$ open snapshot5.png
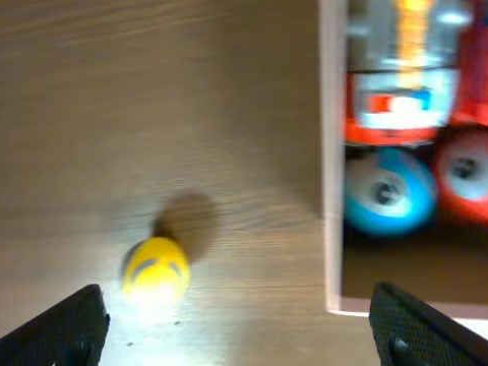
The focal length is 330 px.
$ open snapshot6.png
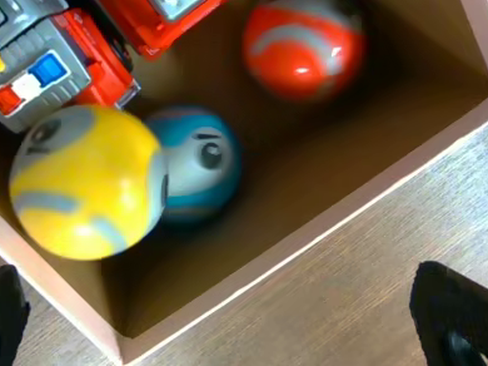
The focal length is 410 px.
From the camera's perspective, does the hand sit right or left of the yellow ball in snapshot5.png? right
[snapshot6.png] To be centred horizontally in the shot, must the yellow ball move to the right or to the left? right
